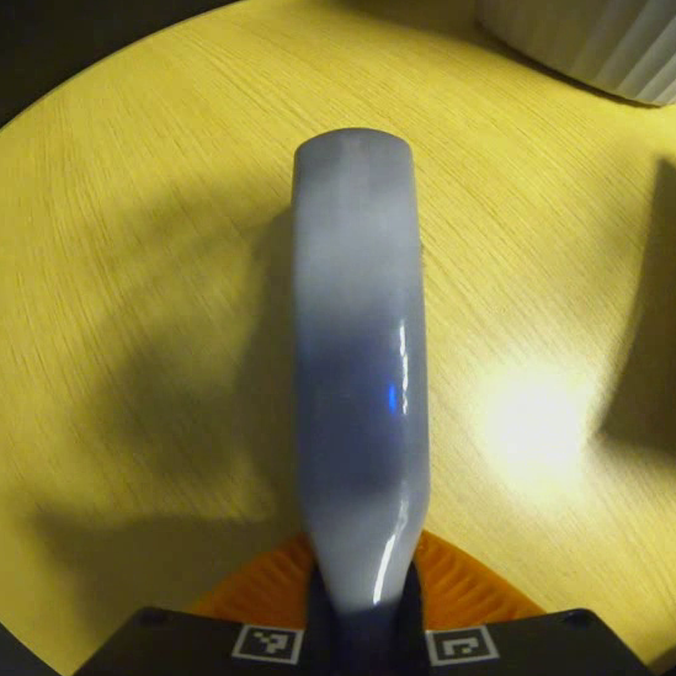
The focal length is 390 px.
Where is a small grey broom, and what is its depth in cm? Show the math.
Position in the image: (360, 357)
Edge pixels: (297, 458), (429, 455)
Size in the image = √((429 − 297)² + (458 − 455)²) = 132 px
True size ≈ 3.3 cm
Distance = focal length × true size ÷ size in the image = 390 × 3.3 ÷ 132 = 9.8 cm
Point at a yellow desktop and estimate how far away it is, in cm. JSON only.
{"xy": [97, 309], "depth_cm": 14.0}
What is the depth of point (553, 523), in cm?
13.4
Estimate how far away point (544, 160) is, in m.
0.154
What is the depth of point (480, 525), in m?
0.134
